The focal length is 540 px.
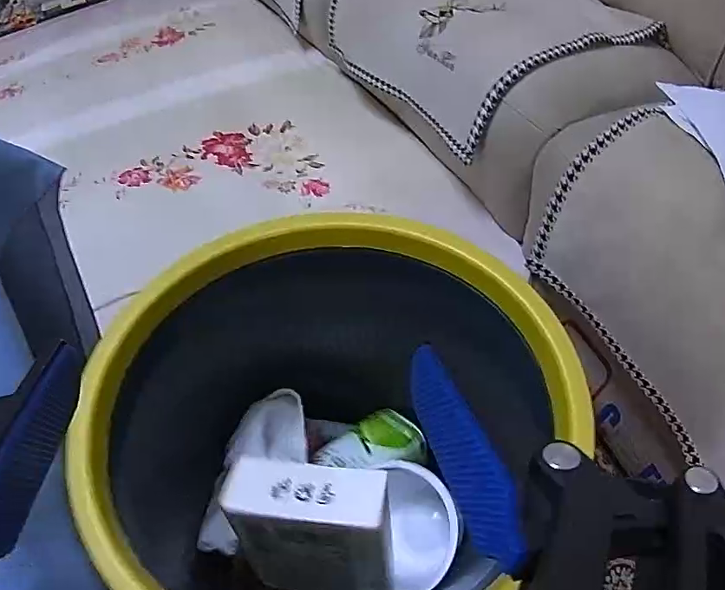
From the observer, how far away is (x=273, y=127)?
1.142m

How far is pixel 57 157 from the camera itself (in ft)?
3.590

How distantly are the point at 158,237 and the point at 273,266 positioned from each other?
2.376 ft

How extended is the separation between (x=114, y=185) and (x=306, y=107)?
478 mm

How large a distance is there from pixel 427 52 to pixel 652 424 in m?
0.735

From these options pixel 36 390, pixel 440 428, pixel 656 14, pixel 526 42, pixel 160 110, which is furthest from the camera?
pixel 160 110

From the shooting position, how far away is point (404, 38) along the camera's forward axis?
944 millimetres

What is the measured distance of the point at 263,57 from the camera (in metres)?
1.352

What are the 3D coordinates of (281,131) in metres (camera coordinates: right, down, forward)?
(-0.174, -0.361, 1.130)

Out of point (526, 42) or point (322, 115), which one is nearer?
point (526, 42)

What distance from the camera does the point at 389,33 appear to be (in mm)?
976

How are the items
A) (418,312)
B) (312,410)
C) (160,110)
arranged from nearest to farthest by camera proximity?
(418,312) → (312,410) → (160,110)

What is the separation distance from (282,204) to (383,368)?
69.4 cm

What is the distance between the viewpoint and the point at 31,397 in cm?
8.2

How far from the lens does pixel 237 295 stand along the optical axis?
0.951ft

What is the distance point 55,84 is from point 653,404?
1.691 m

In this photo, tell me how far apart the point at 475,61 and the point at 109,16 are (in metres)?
1.556

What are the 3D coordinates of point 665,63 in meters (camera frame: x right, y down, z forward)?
(0.625, -0.409, 0.858)

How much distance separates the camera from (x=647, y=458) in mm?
730

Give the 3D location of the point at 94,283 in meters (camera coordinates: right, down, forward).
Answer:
(-0.471, -0.011, 0.859)

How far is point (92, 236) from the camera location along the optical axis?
3.049 ft

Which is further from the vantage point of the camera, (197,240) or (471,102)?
(197,240)

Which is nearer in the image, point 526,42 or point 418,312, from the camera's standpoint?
point 418,312
